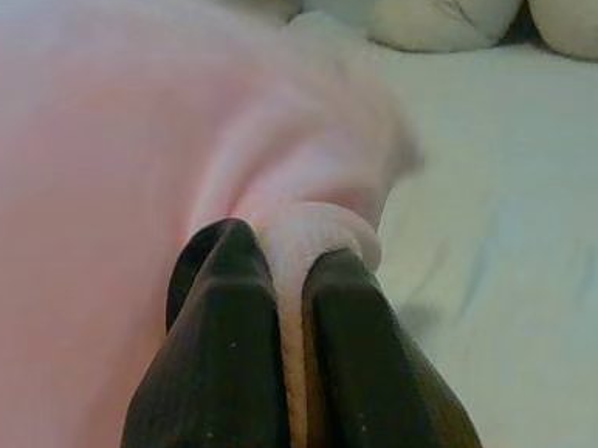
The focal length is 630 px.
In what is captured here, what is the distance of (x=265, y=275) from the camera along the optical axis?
80mm

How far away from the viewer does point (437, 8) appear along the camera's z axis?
1.116 m

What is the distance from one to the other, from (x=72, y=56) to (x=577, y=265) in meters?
0.499

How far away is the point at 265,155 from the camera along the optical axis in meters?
0.124

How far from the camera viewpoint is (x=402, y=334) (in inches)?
2.80

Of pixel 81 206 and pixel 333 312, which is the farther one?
pixel 81 206

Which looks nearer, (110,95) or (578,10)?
(110,95)

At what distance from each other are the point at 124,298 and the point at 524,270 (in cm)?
48.6

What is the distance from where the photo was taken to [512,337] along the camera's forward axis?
0.465m

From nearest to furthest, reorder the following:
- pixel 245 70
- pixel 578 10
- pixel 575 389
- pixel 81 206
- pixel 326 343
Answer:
pixel 326 343 → pixel 81 206 → pixel 245 70 → pixel 575 389 → pixel 578 10

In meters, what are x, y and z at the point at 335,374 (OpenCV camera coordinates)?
(0.003, 0.015, 0.065)

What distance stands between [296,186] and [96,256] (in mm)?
37

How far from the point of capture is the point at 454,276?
0.527 metres

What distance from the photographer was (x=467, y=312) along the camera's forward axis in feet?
1.602

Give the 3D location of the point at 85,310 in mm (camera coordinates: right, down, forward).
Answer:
(-33, 14, 95)

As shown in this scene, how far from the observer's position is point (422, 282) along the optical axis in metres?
0.520

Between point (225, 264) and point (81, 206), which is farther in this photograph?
point (81, 206)

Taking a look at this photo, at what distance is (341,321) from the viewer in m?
0.071

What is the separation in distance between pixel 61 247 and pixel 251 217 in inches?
1.26

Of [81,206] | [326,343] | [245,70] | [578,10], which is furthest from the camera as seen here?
[578,10]

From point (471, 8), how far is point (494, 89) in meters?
0.254

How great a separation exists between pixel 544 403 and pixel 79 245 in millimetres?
377

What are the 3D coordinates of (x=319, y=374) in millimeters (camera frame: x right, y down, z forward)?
(2, 16, 67)
